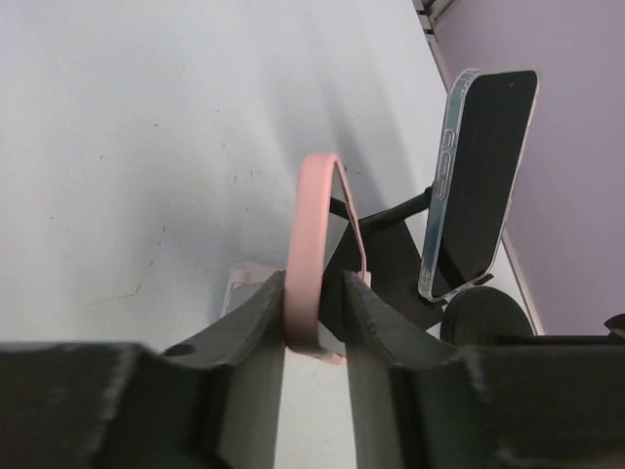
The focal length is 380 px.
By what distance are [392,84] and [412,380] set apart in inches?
16.76

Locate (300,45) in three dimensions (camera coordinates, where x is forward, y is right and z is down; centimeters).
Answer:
(37.9, -1.7, -19.1)

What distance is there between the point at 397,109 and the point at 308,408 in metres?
0.31

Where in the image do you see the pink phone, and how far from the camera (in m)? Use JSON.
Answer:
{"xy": [311, 225], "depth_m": 0.129}

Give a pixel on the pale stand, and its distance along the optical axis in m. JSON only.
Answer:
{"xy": [236, 285], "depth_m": 0.289}

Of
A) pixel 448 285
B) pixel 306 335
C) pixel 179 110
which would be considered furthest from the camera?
pixel 179 110

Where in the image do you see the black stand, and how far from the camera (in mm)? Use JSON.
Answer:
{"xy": [391, 220], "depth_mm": 319}

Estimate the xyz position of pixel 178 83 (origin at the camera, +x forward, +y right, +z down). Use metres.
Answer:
(0.312, -0.114, -0.126)

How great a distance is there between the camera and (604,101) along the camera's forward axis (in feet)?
1.25

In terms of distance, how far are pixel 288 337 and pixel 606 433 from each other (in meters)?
0.10

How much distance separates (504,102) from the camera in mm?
218

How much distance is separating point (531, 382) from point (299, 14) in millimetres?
433

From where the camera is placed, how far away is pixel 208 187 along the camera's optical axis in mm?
300

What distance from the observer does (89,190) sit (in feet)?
0.86

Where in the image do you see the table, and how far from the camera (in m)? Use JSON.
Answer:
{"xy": [147, 147], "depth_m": 0.288}

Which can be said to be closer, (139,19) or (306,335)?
(306,335)

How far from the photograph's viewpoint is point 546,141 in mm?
439

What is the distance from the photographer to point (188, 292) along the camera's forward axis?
27.3cm

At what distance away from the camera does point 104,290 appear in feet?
0.82

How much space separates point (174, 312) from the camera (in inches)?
10.45

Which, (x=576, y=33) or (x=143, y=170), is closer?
(x=143, y=170)

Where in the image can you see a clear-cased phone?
(479,176)
